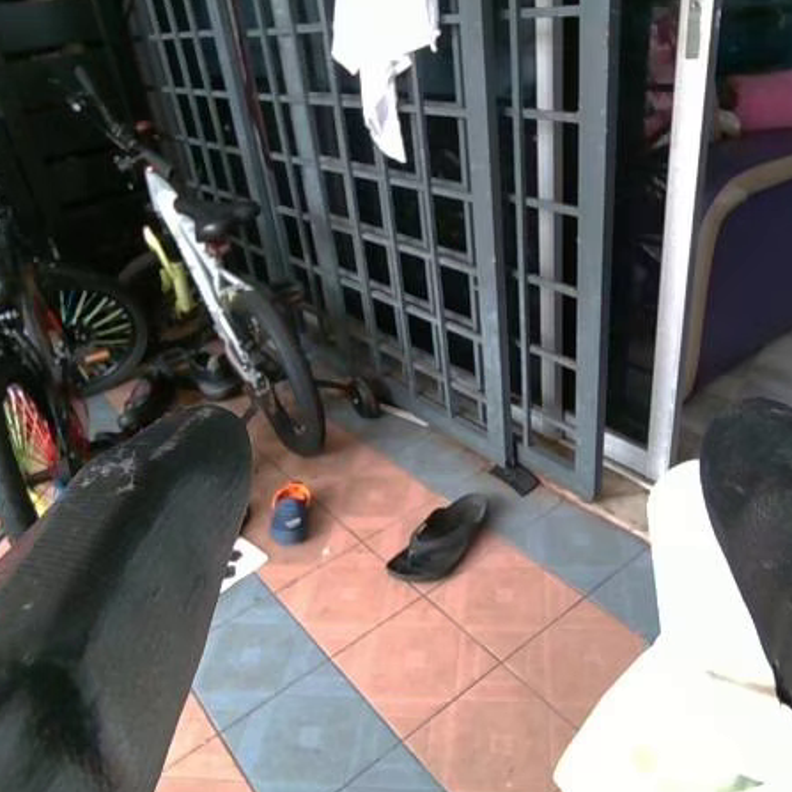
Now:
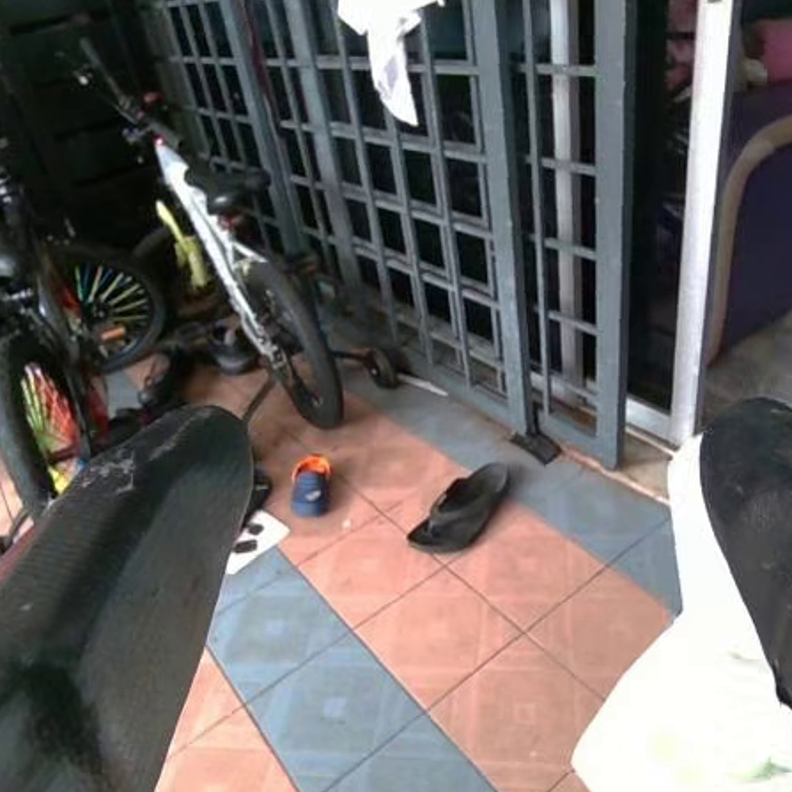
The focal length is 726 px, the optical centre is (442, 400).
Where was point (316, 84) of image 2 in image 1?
[307, 119]
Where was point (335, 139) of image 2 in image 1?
[324, 172]
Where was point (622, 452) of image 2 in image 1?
[600, 485]
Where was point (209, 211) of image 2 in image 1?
[198, 239]
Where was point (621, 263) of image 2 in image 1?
[600, 300]
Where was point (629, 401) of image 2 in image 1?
[607, 435]
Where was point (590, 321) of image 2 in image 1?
[571, 356]
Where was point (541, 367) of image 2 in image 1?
[521, 400]
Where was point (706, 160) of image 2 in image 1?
[682, 204]
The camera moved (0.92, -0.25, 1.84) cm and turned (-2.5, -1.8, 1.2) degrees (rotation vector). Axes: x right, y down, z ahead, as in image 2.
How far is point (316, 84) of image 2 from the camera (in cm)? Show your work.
Match in image 1: (307, 119)
Lens distortion: small
Corrected for the turn = (307, 119) rotated by (2.5, 1.8, -1.2) degrees = (322, 86)
Parallax in x = 322 - 316 = 6 px, too small to triangulate
Depth ≈ 144.4 cm
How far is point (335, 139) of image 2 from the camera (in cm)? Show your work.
Match in image 1: (324, 172)
Lens distortion: small
Corrected for the turn = (324, 172) rotated by (2.5, 1.8, -1.2) degrees = (341, 140)
Parallax in x = 341 - 335 = 6 px, too small to triangulate
Depth ≈ 149.2 cm
